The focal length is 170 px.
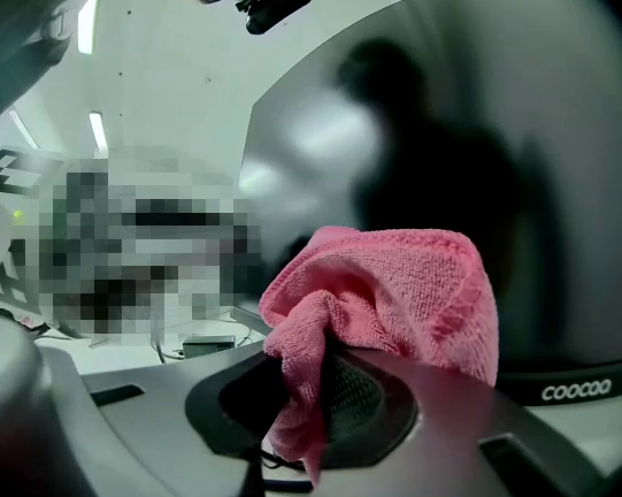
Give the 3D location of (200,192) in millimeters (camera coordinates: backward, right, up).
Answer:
(-3619, -2609, 1349)

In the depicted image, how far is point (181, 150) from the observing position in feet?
9.03

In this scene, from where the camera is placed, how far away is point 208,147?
2.84m

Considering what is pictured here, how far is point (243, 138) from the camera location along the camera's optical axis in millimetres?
2754

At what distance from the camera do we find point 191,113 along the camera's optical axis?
2032mm

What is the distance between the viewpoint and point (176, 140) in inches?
98.47

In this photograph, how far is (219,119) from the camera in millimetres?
2264

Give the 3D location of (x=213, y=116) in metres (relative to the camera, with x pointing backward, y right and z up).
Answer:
(-2.198, -1.545, 2.143)

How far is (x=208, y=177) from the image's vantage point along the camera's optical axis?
3739mm

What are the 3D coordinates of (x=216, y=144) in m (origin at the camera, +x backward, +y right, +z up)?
(-2.797, -1.774, 2.005)

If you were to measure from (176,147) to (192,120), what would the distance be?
0.89 metres

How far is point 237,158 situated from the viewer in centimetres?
322.4

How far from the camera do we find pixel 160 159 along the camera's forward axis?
2.85m
